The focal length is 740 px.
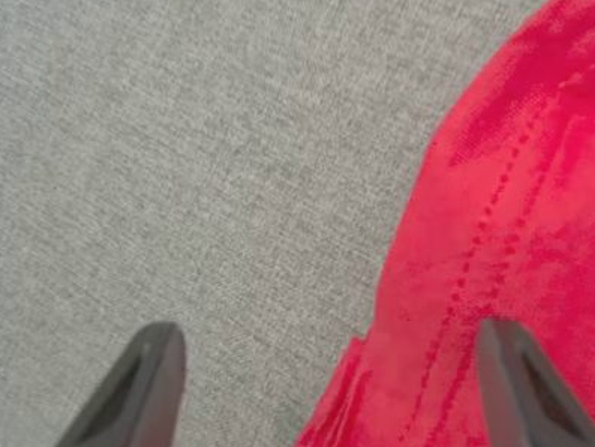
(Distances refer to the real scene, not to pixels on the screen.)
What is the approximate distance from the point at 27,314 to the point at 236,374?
0.217 feet

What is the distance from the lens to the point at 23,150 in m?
0.208

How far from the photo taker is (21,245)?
203mm

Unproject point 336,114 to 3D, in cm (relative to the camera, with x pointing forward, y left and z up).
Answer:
(17.2, -0.9, 2.5)

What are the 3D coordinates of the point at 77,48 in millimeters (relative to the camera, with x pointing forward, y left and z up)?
(208, 61, 48)

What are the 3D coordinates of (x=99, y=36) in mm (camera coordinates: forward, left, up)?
(206, 54, 50)

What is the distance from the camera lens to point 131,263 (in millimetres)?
186

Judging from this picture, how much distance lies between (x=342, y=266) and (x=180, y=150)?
53 millimetres

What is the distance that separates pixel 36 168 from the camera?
20.5 cm

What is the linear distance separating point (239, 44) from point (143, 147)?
3.6 cm

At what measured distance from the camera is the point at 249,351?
0.168m

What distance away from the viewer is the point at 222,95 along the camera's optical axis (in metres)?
0.186

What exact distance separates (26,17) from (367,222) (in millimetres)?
125

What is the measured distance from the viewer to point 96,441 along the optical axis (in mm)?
82

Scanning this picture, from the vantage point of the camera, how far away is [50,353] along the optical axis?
0.633 feet

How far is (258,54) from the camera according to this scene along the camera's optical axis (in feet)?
0.605
